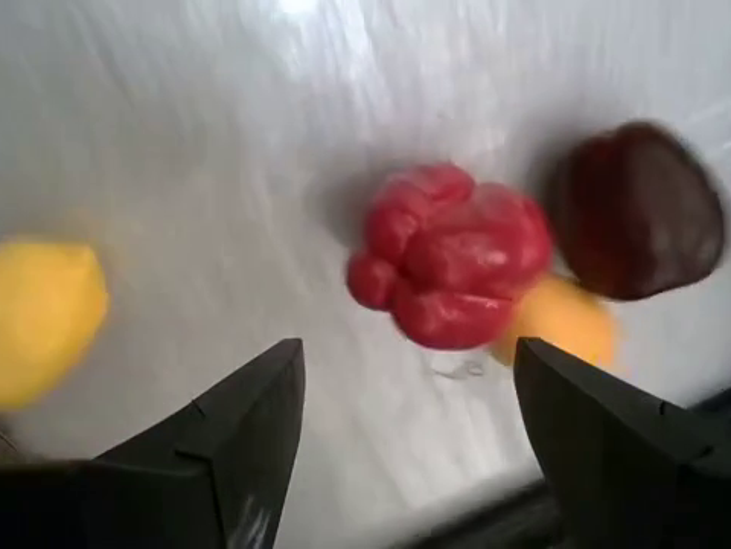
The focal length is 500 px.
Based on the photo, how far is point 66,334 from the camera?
0.572 feet

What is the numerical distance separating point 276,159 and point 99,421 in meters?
0.155

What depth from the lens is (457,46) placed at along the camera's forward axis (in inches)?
8.35

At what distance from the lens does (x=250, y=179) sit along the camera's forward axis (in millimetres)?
211

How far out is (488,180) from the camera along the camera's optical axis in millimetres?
244

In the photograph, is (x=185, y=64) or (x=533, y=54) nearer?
(x=185, y=64)

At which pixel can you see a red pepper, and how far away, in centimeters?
(450, 250), 17.6 centimeters

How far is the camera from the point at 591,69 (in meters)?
0.234

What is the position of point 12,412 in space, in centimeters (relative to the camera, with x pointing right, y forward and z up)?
(-16.4, 22.3, -6.4)

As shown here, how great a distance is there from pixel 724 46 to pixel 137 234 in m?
0.297

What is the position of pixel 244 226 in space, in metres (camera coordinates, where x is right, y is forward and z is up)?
(-0.054, 0.219, 0.021)

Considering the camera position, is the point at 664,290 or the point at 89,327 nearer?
the point at 89,327

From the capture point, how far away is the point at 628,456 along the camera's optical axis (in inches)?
2.65

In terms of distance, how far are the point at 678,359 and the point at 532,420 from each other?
312 millimetres

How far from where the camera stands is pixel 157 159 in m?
0.197

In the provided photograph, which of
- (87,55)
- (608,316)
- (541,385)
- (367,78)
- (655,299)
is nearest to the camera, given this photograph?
(541,385)

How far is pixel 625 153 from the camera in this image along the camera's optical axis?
21.4 cm

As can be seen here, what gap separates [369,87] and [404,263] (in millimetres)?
81
